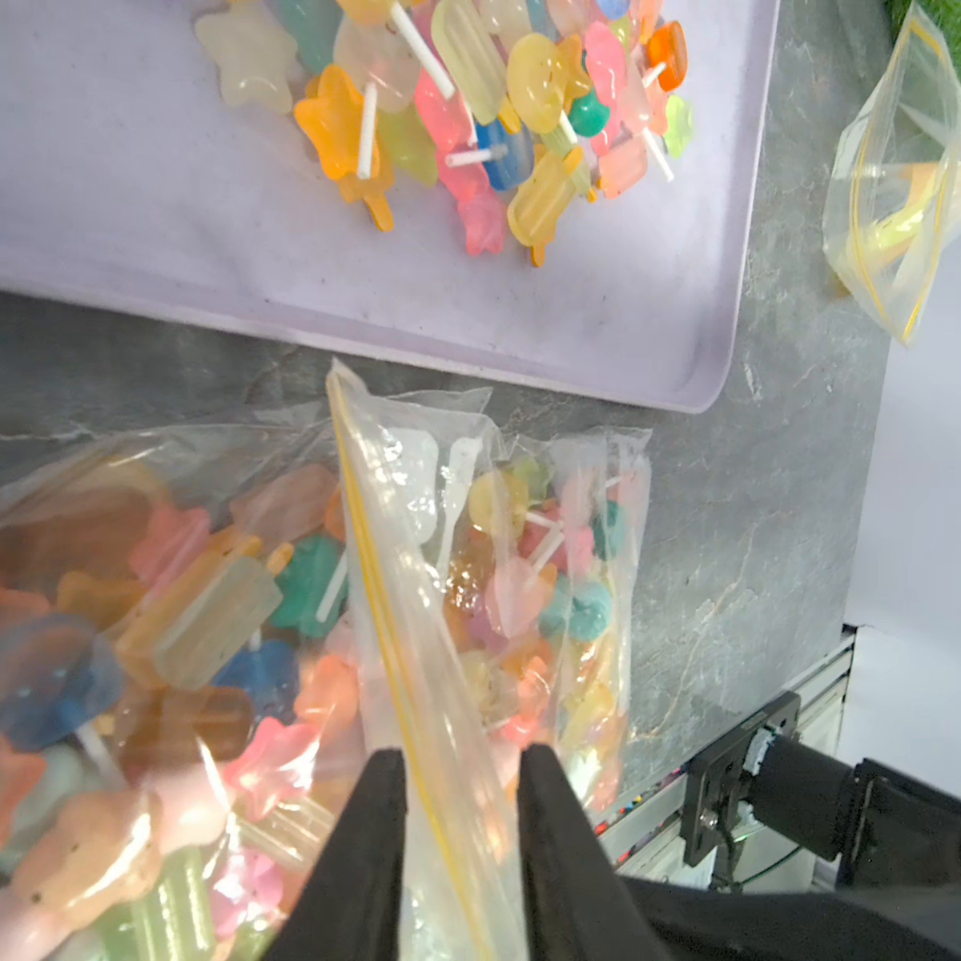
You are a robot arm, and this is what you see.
**Question:** Does the ziploc bag @ (916, 182) lie closer than 90 cm to the tips of the claw? True or false?
**Answer:** True.

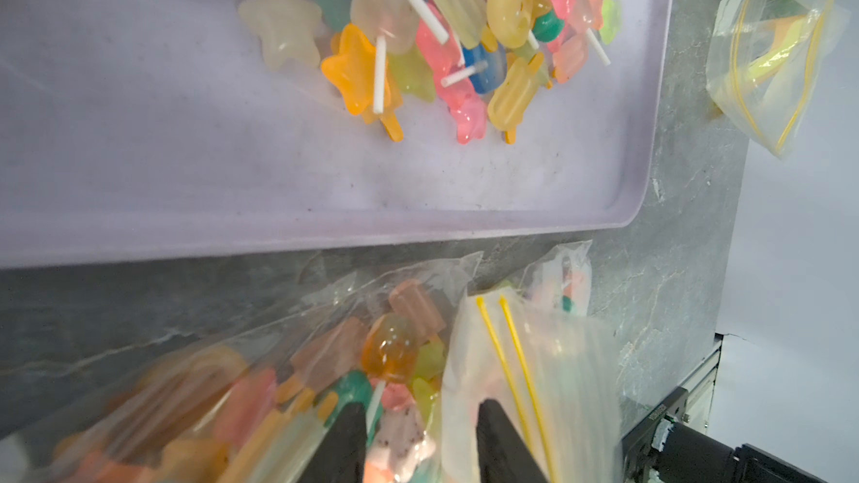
**Question:** Does the lilac tray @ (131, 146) lie closer than 20 cm to the tips of the claw? True or false?
**Answer:** True.

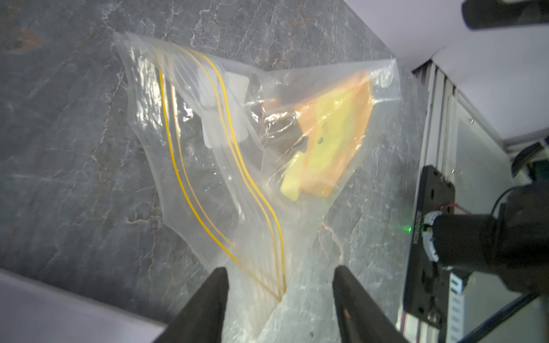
**Question:** Does the ziploc bag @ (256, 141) lie closer than 17 cm to the tips of the claw? True or false?
**Answer:** True.

